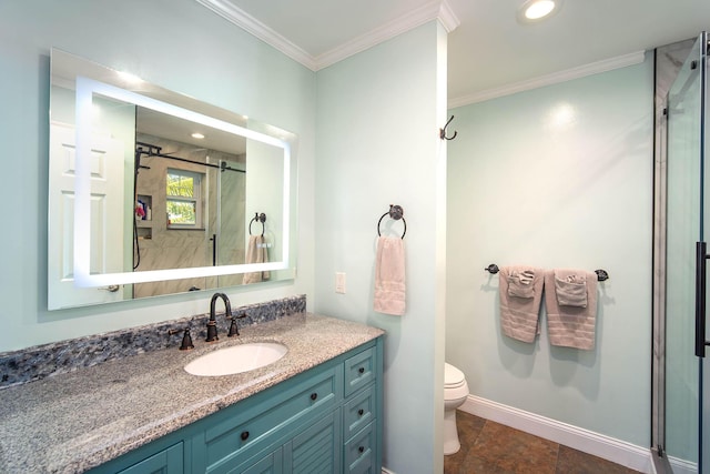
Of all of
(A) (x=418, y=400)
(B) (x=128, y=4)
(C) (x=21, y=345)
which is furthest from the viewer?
(A) (x=418, y=400)

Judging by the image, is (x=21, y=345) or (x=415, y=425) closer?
(x=21, y=345)

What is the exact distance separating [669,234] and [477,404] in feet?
5.59

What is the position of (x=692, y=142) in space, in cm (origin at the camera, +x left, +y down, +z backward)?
(-152, -42, -138)

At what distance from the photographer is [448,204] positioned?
8.59 feet

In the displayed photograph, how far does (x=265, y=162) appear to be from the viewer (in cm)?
179

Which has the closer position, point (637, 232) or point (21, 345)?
point (21, 345)

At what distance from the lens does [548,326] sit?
2088 millimetres

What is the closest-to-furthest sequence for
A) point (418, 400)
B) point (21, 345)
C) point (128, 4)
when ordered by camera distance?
point (21, 345) < point (128, 4) < point (418, 400)

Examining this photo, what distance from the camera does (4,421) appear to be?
803 millimetres

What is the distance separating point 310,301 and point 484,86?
2043mm

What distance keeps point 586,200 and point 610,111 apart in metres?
0.57

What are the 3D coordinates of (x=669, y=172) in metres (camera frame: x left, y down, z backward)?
(-1.75, -0.36, -1.71)

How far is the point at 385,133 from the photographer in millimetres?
1745

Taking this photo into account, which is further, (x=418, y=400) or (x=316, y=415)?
(x=418, y=400)

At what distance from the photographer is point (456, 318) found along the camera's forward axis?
2.55 metres

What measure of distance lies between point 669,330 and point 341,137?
216cm

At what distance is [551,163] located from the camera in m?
2.16

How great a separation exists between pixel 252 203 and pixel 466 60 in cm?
164

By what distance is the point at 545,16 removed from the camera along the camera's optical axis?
1.57 metres

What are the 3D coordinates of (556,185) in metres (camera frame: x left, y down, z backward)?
(-1.41, -0.36, -2.14)

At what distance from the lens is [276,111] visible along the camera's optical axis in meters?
1.84

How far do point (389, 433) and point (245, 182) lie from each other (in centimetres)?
161
